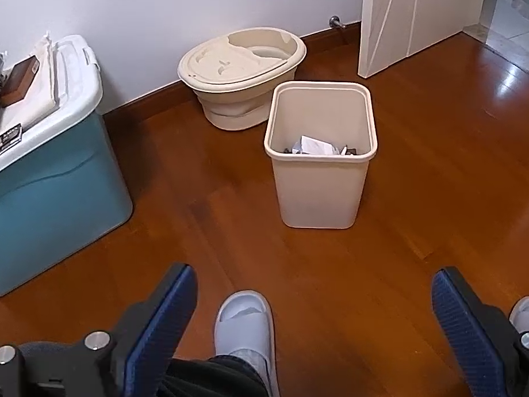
**Question:** Not the length, the width: how wide is the bin? Report lengths in centimeters. Tell me briefly.
**Answer:** About 19.6 centimeters.

**Question:** I'd like the real length of the bin, please. Report lengths in centimeters. Tell me briefly.
**Answer:** close to 33.8 centimeters

